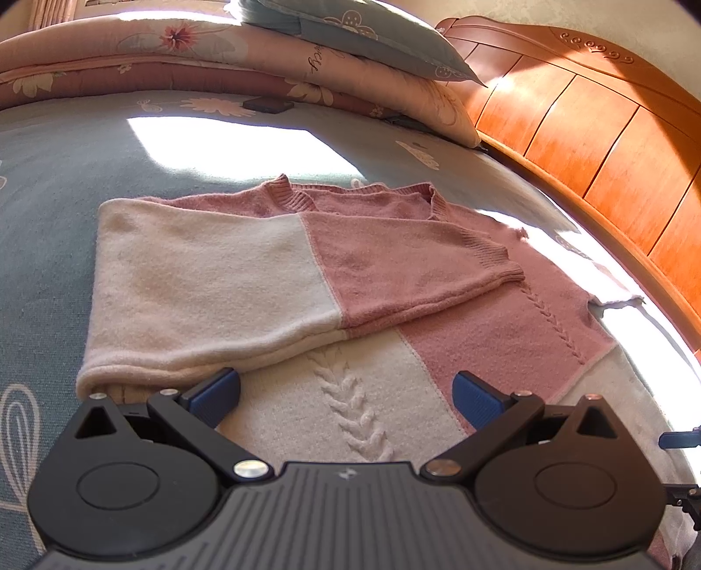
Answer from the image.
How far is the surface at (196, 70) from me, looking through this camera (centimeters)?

55.2 cm or so.

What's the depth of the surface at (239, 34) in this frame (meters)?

It's roughly 0.524 m from the lens.

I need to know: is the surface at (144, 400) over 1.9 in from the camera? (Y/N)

Y

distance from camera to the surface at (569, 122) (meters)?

It's 0.730 m away.

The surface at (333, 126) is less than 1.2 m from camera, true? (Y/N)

Y

